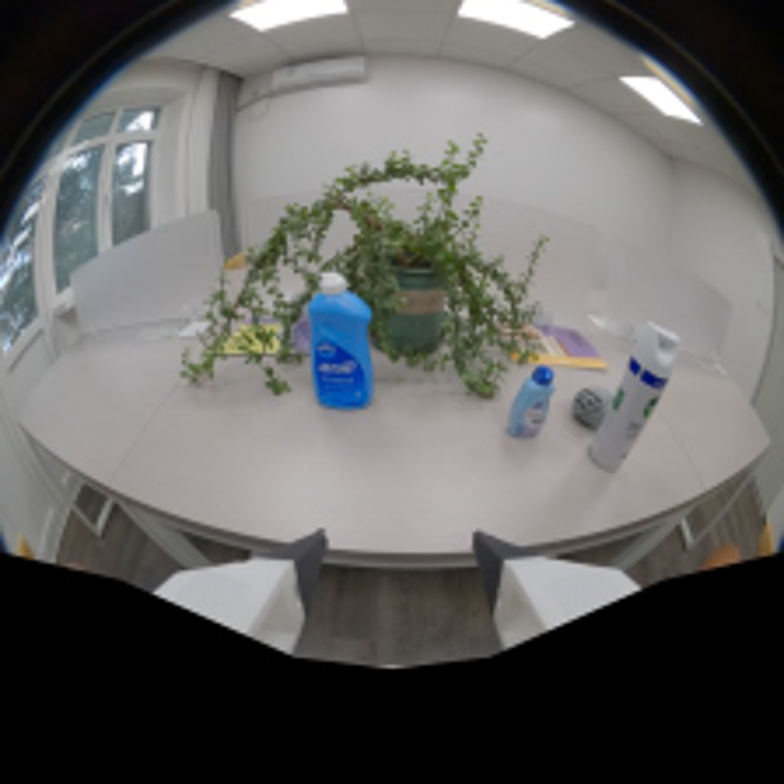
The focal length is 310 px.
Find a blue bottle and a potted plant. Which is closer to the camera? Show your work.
Blue bottle: at (341, 362), depth ≈ 39.9 cm
Potted plant: at (435, 299), depth ≈ 51.1 cm
Compare the depths: 39.9 < 51.1
Closer: blue bottle
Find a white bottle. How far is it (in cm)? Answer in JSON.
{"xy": [645, 376], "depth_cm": 26.4}
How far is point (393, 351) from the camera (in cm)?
44.7
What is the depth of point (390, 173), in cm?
45.9
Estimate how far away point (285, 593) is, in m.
0.079
